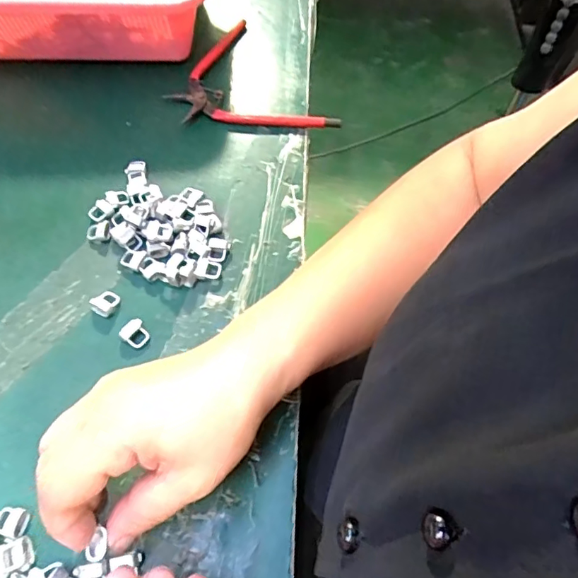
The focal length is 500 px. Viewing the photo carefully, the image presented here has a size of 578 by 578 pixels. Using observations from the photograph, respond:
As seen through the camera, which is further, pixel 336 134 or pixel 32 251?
pixel 336 134

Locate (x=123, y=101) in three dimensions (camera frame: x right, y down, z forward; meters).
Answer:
(-0.145, -0.164, 0.437)

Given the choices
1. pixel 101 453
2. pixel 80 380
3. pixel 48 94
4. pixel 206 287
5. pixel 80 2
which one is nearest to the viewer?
pixel 101 453

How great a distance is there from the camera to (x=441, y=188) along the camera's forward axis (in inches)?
11.86

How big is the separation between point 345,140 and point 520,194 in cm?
136.7

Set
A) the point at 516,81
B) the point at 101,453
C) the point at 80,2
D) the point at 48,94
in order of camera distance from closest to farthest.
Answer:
1. the point at 101,453
2. the point at 80,2
3. the point at 48,94
4. the point at 516,81

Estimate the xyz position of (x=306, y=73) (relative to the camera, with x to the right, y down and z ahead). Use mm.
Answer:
(16, -194, 451)

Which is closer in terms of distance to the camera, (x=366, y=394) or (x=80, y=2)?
(x=366, y=394)

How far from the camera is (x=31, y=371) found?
312 millimetres

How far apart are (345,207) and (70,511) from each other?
1212 mm

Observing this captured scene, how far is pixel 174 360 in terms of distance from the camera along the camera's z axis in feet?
0.83

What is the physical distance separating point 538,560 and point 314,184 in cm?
127.0

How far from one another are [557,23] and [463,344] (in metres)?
0.69

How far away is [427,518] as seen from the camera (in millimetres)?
152

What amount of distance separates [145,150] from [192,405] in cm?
25.4

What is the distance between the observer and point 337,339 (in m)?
0.26

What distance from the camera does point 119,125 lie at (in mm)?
422

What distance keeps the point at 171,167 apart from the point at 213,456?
0.829ft

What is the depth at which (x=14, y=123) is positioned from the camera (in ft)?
1.39

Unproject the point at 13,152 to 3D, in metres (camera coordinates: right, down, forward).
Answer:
(-0.223, -0.111, 0.404)

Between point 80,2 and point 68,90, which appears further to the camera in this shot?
point 68,90

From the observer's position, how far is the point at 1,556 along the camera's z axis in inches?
9.90

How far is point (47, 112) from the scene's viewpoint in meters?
0.43
